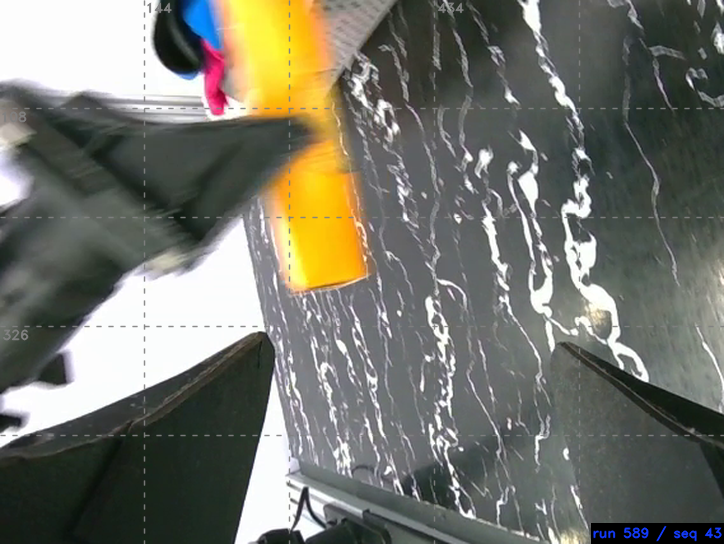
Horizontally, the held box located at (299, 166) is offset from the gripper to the left.
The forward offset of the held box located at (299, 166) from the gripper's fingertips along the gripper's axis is 12.1cm.
